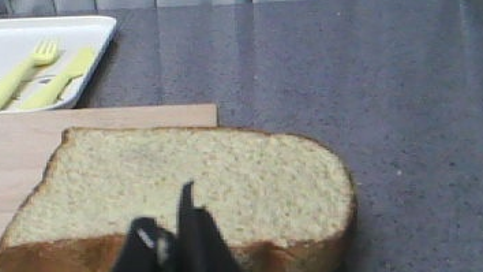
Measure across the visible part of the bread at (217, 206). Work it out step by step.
Real span ≈ 14.0 cm
Edge pixels: (19, 208), (354, 205)
Apparent span = √((354 - 19)² + (208 - 205)²) = 335 px
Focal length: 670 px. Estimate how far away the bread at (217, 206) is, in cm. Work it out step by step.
Depth = focal length × real span / apparent span = 670 × 14.0 / 335 = 28.0 cm
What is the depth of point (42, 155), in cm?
37.8
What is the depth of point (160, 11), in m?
0.759
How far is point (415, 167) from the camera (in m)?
0.369
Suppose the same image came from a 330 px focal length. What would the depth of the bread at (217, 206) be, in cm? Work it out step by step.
Depth = focal length × real span / apparent span = 330 × 14.0 / 335 = 13.8 cm
